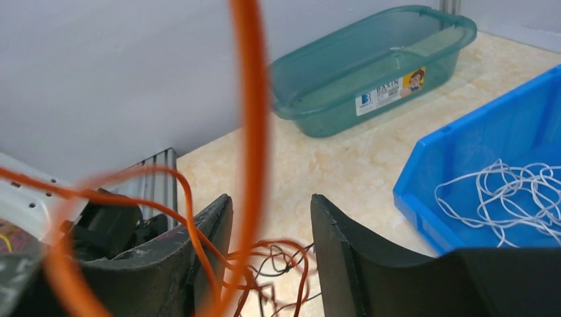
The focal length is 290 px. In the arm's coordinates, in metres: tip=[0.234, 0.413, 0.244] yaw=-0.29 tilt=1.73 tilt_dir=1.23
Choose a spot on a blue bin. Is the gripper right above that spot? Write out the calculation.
Blue bin: at (509, 131)
Spot straight below the gripper: below the image
Error right in the image ≈ 0.234 m
Error up in the image ≈ 0.168 m
Image right, in the arm's axes = (cos(yaw), sin(yaw)) = (cos(-0.29), sin(-0.29)) = (0.958, -0.286)
Image up, in the arm's axes = (-sin(yaw), cos(yaw)) = (0.286, 0.958)
Move = error right * image right + error up * image up = 0.234 * (0.958, -0.286) + 0.168 * (0.286, 0.958) = (0.272, 0.094) m
Goal = tip + move = (0.234, 0.413) + (0.272, 0.094) = (0.506, 0.507) m
Length of the move = sqrt(0.272^2 + 0.094^2) = 0.288 m
Lined up (within 0.02 m)? 0.288 >= 0.02, so no
